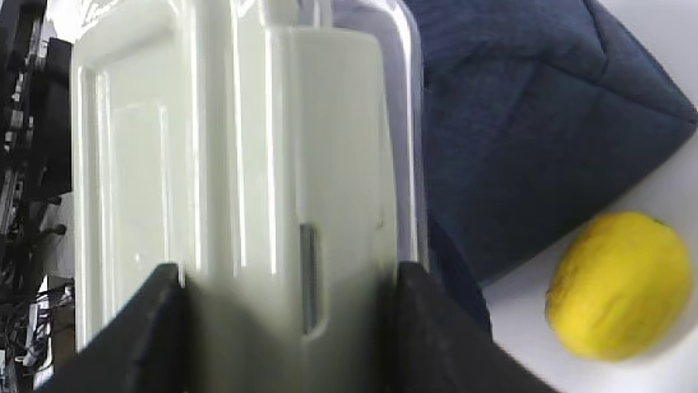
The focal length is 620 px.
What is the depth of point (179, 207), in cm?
11.5
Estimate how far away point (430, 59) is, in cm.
21.6
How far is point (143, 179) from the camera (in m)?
0.134
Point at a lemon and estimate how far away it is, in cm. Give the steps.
Position in the image: (619, 291)
Edge pixels: (576, 353), (662, 224)
Size in pixels = sqrt((662 - 576)**2 + (353 - 224)**2) = 155 px
True size ~ 6.5 cm
Distance from the camera = focal length * true size / size in pixels = 620 * 6.5 / 155 = 26.0 cm
